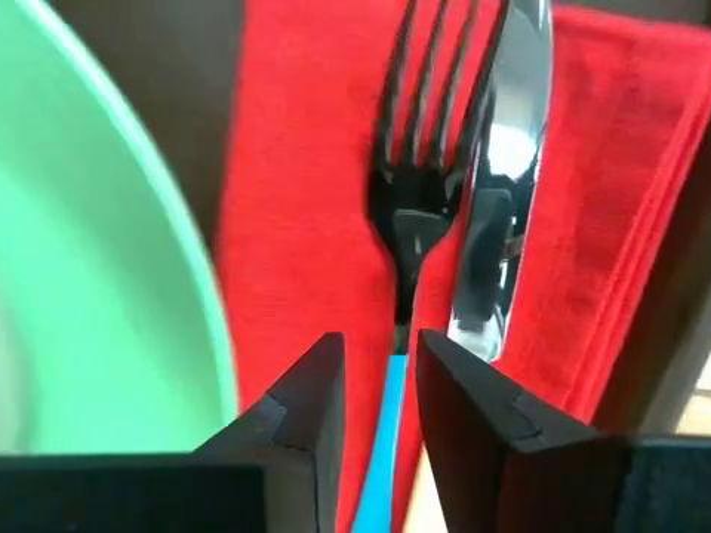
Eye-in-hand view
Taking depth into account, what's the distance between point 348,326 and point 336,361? Roughly 5.7 centimetres in a straight line.
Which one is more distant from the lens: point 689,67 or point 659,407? My answer is point 659,407.
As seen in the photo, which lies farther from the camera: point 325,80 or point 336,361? Point 325,80 is further away.
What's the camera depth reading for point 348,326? About 14.3 centimetres from the camera.
